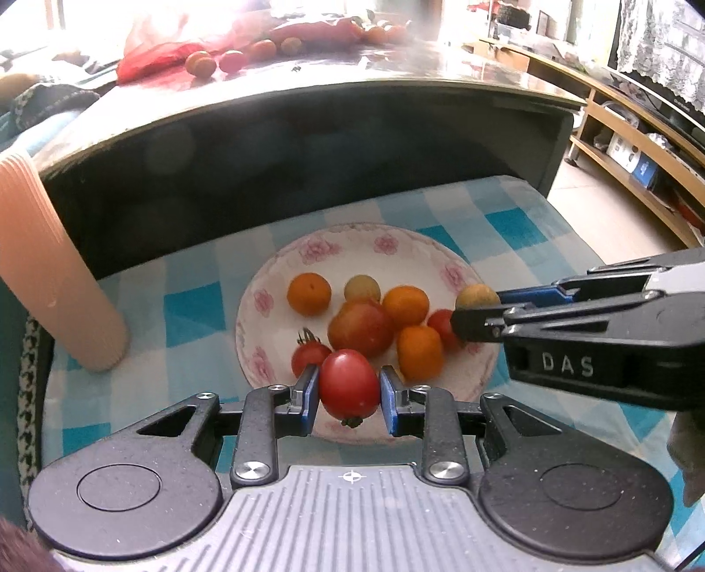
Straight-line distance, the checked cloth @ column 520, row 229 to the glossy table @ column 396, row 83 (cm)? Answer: 20.4 centimetres
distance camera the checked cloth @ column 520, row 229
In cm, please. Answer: 32.6 centimetres
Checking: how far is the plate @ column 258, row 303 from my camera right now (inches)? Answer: 9.3 inches
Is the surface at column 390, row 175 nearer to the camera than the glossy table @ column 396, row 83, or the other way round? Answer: the glossy table @ column 396, row 83
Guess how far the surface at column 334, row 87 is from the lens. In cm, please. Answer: 22.1 centimetres
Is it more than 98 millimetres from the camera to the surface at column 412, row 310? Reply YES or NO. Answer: YES
